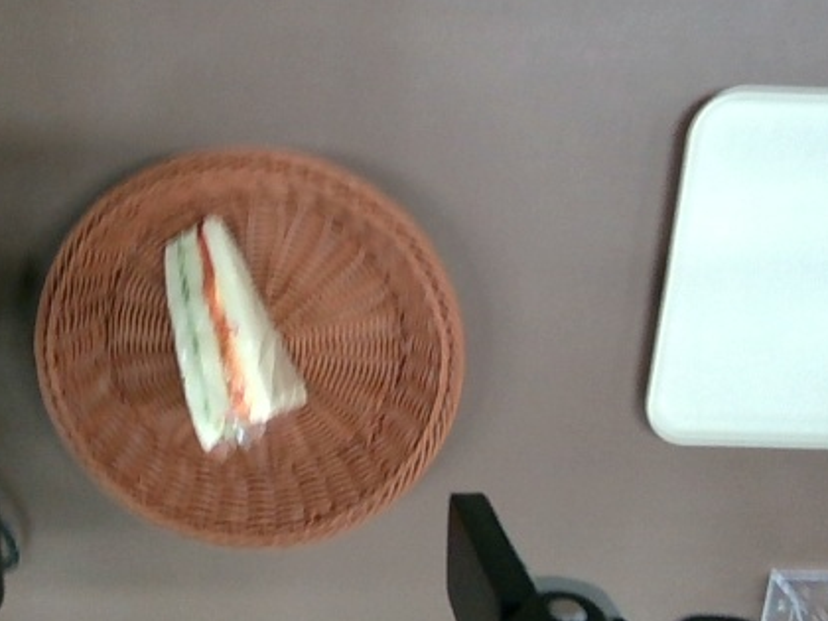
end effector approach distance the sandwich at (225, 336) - 308 mm.
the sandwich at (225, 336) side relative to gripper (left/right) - Left.
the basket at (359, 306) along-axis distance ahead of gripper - 386 mm.
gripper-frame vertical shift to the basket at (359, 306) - Down: 48 mm.
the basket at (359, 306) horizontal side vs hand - Right.
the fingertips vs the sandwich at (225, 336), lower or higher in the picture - Lower.
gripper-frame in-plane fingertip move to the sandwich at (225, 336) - Left: 48 mm, down: 48 mm.
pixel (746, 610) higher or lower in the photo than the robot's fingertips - Lower.
